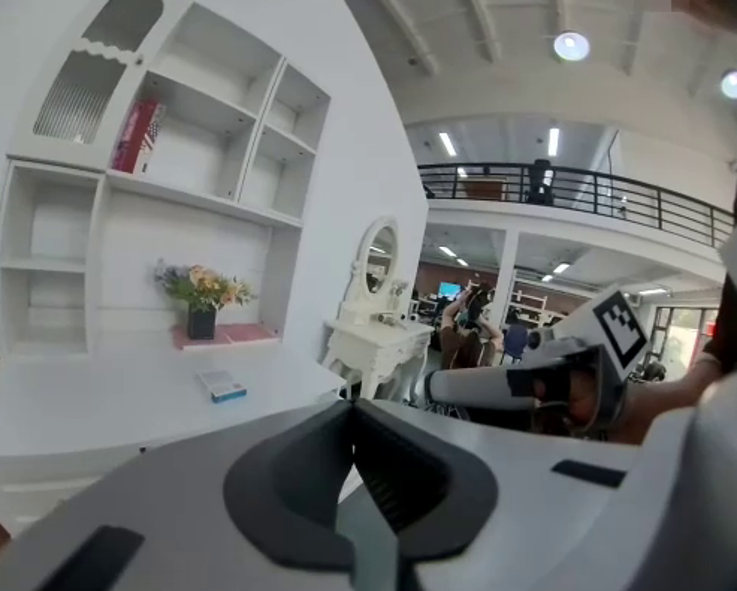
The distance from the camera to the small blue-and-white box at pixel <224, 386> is 49.1cm.
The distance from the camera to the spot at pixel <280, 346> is 89.9cm.
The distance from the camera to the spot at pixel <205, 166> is 69.5cm.
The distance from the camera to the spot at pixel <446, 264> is 566.2cm.
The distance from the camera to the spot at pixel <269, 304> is 100.1cm.
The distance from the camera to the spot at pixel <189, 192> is 51.7cm.
